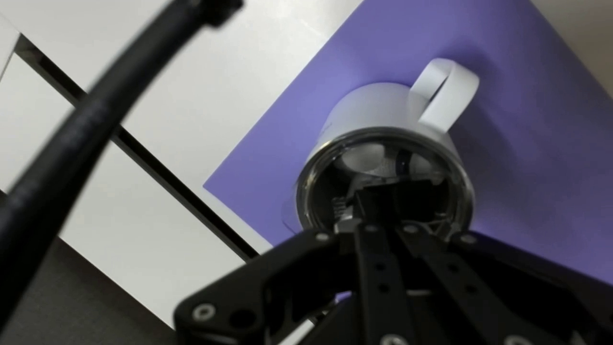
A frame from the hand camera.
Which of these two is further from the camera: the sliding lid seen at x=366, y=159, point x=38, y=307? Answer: Point x=38, y=307 is farther.
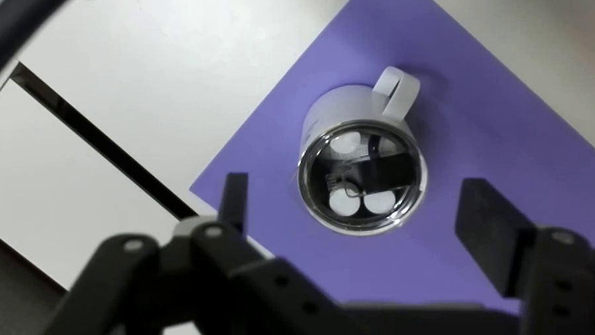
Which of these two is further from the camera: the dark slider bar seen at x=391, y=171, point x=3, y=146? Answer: Point x=3, y=146 is farther.
